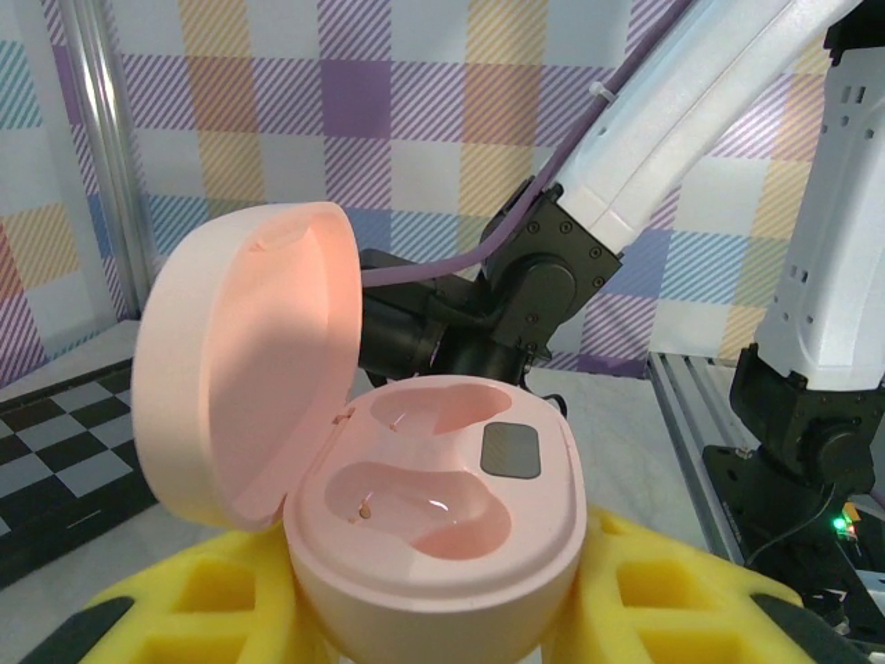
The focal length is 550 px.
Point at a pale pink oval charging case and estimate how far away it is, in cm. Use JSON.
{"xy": [425, 497], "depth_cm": 7.3}
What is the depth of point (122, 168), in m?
0.732
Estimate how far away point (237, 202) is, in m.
0.745
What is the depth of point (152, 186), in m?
0.756
